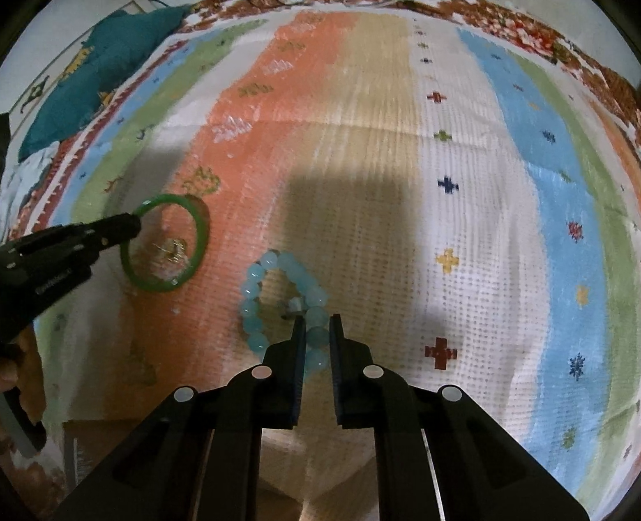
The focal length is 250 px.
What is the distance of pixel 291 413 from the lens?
0.203ft

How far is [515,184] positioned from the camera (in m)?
0.16

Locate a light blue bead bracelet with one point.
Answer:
(256,283)

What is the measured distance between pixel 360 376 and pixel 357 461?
0.08 m

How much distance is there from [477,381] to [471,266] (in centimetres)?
7.2

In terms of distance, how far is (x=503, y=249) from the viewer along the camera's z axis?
0.460 feet

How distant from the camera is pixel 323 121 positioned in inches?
7.80

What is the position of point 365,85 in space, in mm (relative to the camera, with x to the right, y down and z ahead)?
(46, -183, 216)

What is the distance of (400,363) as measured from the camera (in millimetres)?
127

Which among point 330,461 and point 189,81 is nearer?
point 330,461

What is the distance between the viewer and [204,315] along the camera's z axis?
0.487 ft

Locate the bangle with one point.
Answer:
(200, 229)

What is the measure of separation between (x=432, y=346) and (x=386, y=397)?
0.08 meters

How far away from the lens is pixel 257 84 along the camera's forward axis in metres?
0.23

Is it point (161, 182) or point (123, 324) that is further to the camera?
point (161, 182)

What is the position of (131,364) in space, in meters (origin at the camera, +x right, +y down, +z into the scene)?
(-0.143, 0.078, 0.139)

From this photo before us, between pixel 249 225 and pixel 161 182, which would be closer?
pixel 249 225

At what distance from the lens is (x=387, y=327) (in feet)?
0.45

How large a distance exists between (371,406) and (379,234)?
0.363 feet
